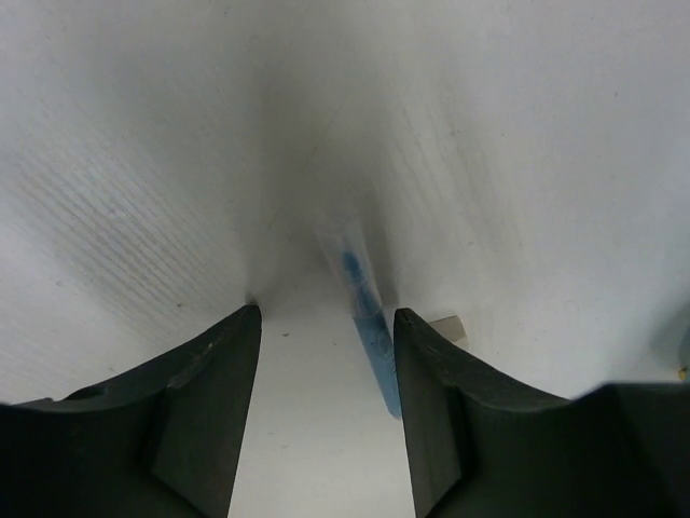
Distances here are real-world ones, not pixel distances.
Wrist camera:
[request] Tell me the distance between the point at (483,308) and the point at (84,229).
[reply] Straight line: 138 mm.
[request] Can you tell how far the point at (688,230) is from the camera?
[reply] 148 mm or so.
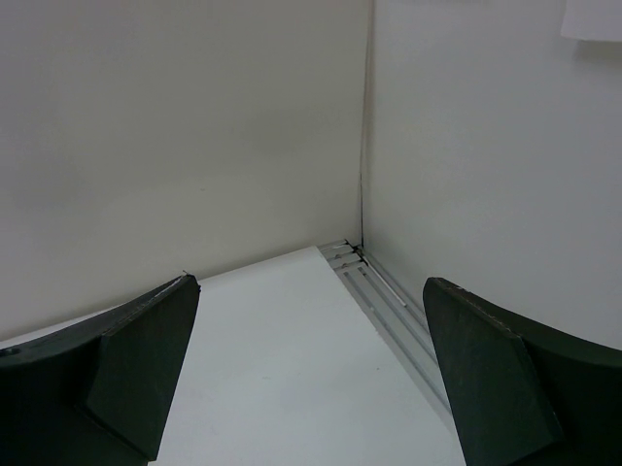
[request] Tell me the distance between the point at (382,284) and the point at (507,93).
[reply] Straight line: 384 mm.
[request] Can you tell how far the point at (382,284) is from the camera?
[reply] 684 mm or so.
